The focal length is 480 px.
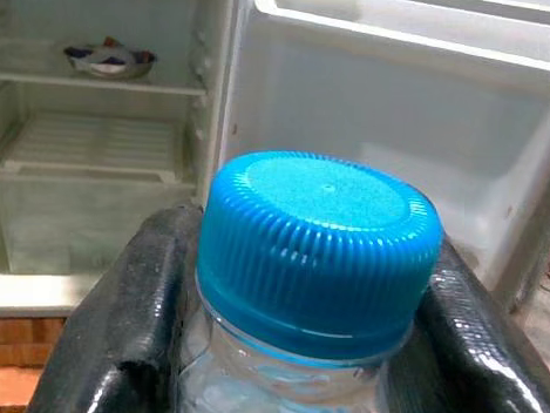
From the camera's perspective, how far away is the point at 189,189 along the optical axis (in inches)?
34.73

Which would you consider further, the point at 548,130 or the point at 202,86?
the point at 202,86

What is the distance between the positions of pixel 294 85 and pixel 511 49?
0.772ft

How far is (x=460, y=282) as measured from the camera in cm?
7.1

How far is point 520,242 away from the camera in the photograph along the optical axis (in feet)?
1.689

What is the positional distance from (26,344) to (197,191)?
46.1 cm

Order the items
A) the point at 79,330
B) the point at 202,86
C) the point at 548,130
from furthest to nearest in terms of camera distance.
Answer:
the point at 202,86, the point at 548,130, the point at 79,330

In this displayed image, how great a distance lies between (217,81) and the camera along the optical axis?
2.367 feet

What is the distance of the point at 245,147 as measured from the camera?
1.982ft

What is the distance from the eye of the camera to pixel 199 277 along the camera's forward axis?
6.8 cm

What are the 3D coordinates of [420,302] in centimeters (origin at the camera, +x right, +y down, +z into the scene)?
(2.1, 1.4, 7.0)

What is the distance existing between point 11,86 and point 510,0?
0.879 meters

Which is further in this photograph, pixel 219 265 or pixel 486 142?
pixel 486 142

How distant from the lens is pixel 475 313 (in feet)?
0.218

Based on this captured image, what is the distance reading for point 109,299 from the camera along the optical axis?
0.064m

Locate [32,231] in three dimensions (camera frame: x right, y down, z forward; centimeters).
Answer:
(-46.2, 4.8, 85.5)

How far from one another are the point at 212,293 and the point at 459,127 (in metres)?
0.541
